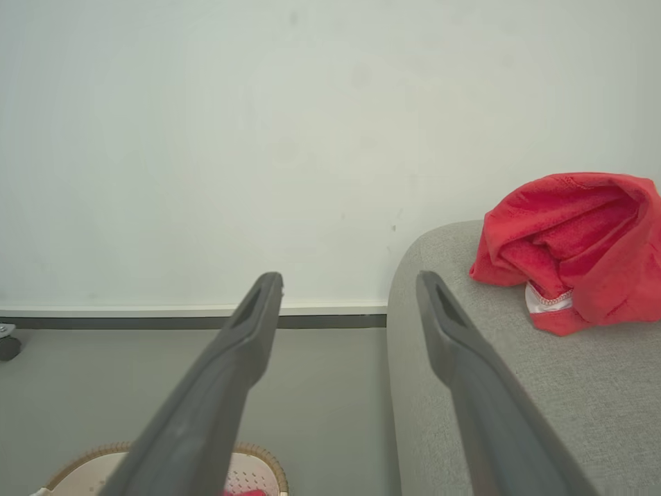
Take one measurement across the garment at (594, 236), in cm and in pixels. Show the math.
Actual size: about 11.4 cm
Edges: (584, 173), (608, 324)
Apparent size = sqrt((608 - 584)^2 + (324 - 173)^2) = 153 px
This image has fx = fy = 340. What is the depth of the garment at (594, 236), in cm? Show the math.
Depth = focal length * actual size / apparent size = 340 * 11.4 / 153 = 25.3 cm
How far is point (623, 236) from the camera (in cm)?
23.4
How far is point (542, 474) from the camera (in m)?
0.054
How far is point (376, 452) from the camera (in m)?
0.544
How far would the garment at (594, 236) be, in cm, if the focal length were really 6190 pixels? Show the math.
Depth = focal length * actual size / apparent size = 6190 * 11.4 / 153 = 461.2 cm
